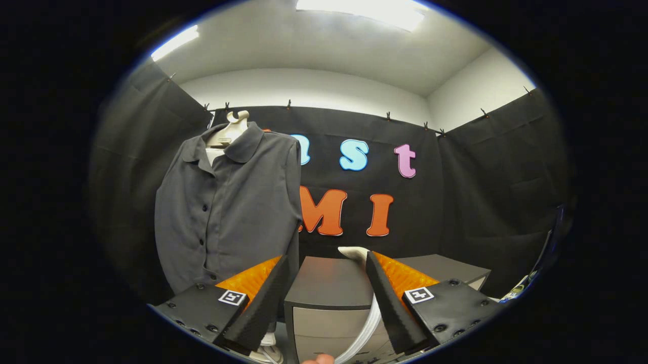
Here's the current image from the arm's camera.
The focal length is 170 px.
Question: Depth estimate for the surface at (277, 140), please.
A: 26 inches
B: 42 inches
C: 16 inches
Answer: C

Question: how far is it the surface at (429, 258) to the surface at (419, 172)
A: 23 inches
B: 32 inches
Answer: B

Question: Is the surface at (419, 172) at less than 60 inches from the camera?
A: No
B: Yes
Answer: B

